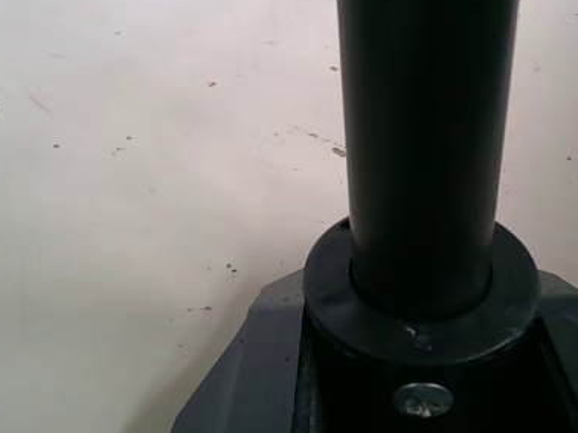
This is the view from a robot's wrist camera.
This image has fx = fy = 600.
How much distance separates the camera from the surface at 317,323? 7.0 cm
Please tell me whether the black collar at pixel 420,380 or the surface at 295,157 is farther from the camera. the surface at 295,157
For this image, determine the depth of the surface at 159,144. 14.3 cm
how far away is the black collar at pixel 420,380 from the surface at 452,200 2.0 cm
is the camera less than 30 cm away from the surface at 289,198
Write 1 for yes and 0 for no. 1
